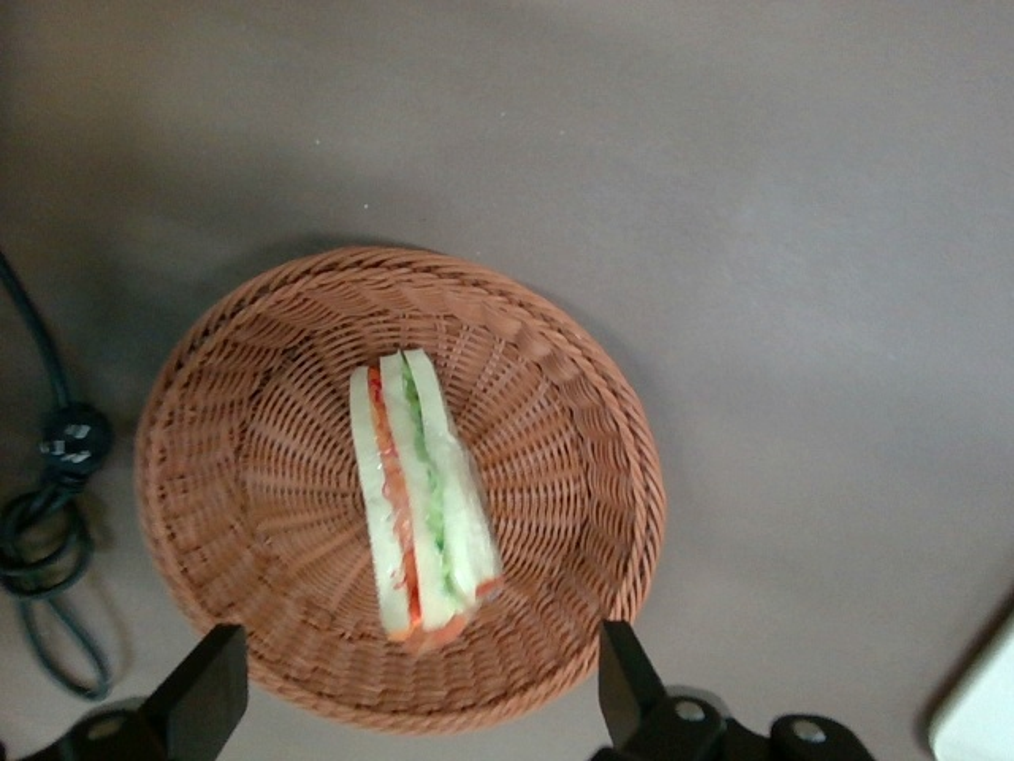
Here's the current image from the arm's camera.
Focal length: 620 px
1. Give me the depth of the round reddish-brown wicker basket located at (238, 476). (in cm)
Roughly 38.7 cm.
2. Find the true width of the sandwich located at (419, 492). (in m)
Roughly 0.058 m.
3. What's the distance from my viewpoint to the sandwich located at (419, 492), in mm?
Roughly 301 mm.
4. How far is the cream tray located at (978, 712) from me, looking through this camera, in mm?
Roughly 419 mm.
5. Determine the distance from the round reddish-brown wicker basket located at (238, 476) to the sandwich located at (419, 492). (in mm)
Roughly 154 mm.
